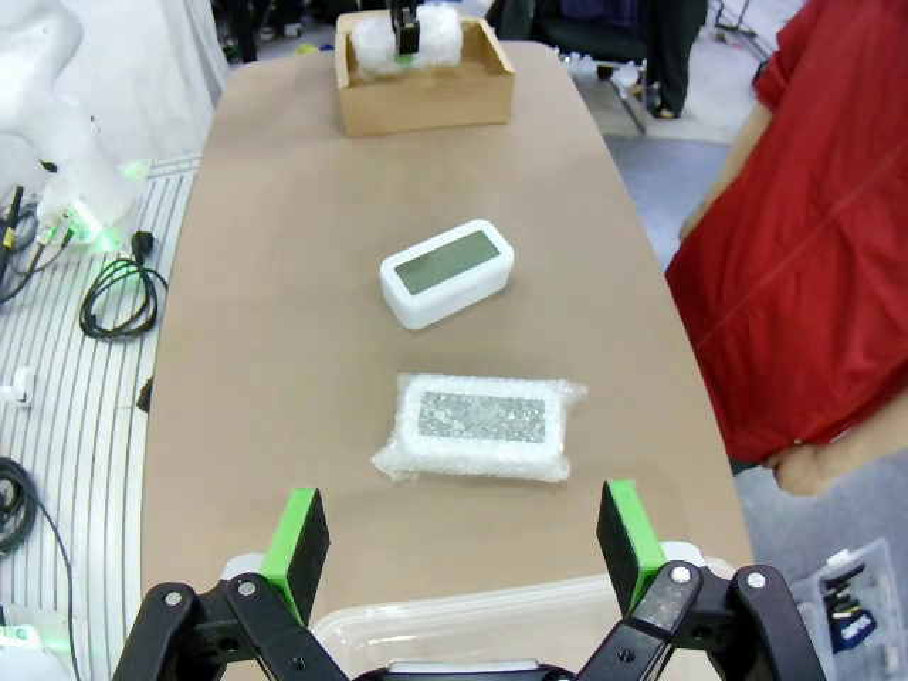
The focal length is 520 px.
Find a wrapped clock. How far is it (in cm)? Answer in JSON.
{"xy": [480, 426], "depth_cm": 43.6}
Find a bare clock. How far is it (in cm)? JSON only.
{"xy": [444, 271], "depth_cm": 52.3}
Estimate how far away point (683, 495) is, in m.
0.46
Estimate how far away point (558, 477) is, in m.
0.43
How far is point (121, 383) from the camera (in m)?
0.64
